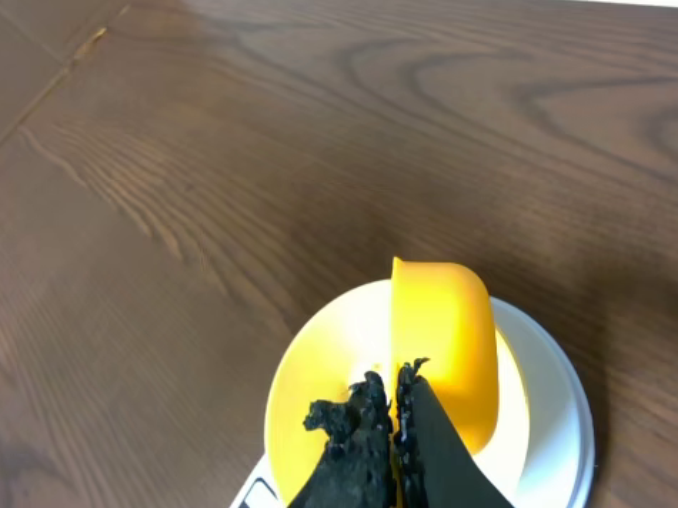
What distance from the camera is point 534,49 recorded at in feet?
1.161

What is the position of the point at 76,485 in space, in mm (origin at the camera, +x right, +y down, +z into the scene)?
(-198, 176, 368)

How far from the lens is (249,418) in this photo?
1.060 ft

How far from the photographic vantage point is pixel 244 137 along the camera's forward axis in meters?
0.472

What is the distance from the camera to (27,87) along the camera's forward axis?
738mm

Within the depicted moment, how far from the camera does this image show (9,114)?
28.97 inches

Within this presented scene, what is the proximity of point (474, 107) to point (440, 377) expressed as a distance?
28.8cm

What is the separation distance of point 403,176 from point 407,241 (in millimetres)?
59

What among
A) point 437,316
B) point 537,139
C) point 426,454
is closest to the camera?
point 426,454

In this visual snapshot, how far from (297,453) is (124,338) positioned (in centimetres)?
25.7

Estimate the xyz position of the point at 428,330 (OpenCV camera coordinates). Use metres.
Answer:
(0.025, 0.021, 0.125)

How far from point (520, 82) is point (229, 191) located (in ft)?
0.890

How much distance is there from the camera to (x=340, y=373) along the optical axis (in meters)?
0.252

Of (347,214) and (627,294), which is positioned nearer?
(627,294)

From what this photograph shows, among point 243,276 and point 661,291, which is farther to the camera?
point 243,276

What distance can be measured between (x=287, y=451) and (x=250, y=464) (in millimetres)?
105

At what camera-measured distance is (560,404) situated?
0.204 metres

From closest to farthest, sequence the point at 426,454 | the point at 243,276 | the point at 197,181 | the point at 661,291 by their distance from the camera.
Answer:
the point at 426,454 < the point at 661,291 < the point at 243,276 < the point at 197,181

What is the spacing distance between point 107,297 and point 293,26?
350 millimetres

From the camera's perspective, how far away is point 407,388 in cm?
8.6

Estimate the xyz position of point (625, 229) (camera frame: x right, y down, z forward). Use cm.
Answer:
(17.1, -1.5, 26.0)

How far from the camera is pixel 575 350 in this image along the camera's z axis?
0.804 feet

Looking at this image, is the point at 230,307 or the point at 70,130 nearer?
the point at 230,307
